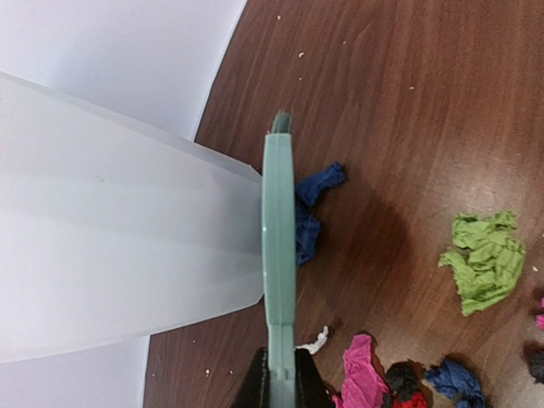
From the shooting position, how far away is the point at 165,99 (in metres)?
0.37

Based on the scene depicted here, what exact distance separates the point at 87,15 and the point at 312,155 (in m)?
0.35

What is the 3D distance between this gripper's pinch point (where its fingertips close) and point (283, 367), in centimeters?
1.9

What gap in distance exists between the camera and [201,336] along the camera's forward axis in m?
0.36

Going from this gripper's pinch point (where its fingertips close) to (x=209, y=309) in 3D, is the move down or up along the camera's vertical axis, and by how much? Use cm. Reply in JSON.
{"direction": "down", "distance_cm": 2.7}

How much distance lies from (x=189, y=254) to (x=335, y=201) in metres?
0.13

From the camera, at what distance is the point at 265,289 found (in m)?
0.09

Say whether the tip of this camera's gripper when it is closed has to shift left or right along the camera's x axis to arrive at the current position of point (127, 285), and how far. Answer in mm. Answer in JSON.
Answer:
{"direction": "left", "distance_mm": 88}

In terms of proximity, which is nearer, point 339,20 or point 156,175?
point 156,175

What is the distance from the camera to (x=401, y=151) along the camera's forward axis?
203mm

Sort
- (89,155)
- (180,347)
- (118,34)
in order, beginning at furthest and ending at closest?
(180,347) → (118,34) → (89,155)

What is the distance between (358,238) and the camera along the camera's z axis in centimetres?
22.3

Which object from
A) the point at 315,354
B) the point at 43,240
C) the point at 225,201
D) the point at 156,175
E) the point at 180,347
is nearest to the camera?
the point at 43,240

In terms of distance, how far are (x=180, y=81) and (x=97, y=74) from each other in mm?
125

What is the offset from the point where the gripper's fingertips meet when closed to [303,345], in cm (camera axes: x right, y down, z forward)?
(2.0, 6.8, 14.8)

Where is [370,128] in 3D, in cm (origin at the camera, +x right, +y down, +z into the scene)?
(7.5, -7.0, 22.3)

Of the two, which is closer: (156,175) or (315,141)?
(156,175)

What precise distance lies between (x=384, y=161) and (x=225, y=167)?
0.429 ft

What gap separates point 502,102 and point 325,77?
16.4cm

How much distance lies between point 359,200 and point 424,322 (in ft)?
0.36

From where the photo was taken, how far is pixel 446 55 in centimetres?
17.8

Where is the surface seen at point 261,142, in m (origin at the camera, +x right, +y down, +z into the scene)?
(-0.020, -0.077, 0.308)

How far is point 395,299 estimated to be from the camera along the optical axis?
0.644ft

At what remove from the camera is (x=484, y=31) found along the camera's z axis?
15.5cm

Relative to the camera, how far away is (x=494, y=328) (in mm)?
144

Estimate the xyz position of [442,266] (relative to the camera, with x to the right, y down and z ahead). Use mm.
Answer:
(114, 38, 176)

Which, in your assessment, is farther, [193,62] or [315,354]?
[193,62]
